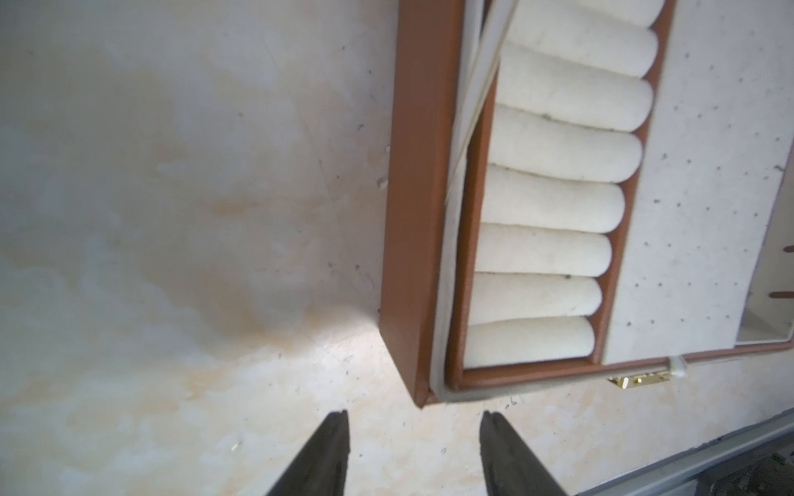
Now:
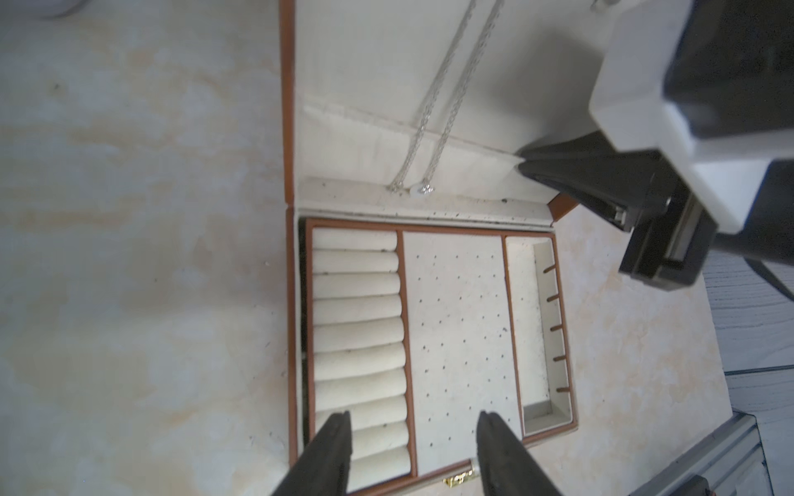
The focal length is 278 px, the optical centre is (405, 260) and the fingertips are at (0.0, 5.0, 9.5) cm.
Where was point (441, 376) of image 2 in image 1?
[672, 217]
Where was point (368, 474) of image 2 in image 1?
[535, 345]
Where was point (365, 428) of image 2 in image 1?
[545, 273]
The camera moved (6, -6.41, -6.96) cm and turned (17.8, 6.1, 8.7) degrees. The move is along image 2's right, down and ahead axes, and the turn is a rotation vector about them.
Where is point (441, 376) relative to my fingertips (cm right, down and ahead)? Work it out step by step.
Match in image 1: (672, 217)
Lens distortion: small
Without the rotation = (672, 217) rotated by (-17.8, -6.1, -8.7) degrees = (614, 270)
Parallax in x = 614 - 441 = 173 px
Pixels from centre = 614 - 405 = 209 px
Depth = (focal length · move right - pixels from centre · move ahead) / parallax = (278 · 6 - 209 · (-6.96)) / 173 = (1668 - (-1454.64)) / 173 = 3122.64 / 173 = 18.0 cm
Right of the camera ≈ 2.3 cm
Down from the camera ≈ 7.0 cm
Offset = (right, down, depth) - fingertips = (2.3, 7.0, 18.0) - (0.0, 5.0, 9.5) = (2.3, 2.0, 8.5) cm
If I closed now, would that point be between the fingertips? no
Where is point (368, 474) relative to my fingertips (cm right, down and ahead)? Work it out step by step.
Match in image 1: (535, 345)
Lens distortion: small
Without the rotation = (535, 345) rotated by (-17.8, -6.1, -8.7) degrees = (535, 423)
Parallax in x = 535 - 368 = 167 px
Pixels from centre = 535 - 405 = 130 px
Depth = (focal length · move right - pixels from centre · move ahead) / parallax = (278 · 6 - 130 · (-6.96)) / 167 = (1668 - (-904.8)) / 167 = 2572.8 / 167 = 15.4 cm
Right of the camera ≈ -2.1 cm
Down from the camera ≈ 11.1 cm
Offset = (right, down, depth) - fingertips = (-2.1, 11.1, 15.4) - (0.0, 5.0, 9.5) = (-2.1, 6.1, 5.9) cm
If I closed now, would that point be between the fingertips? no
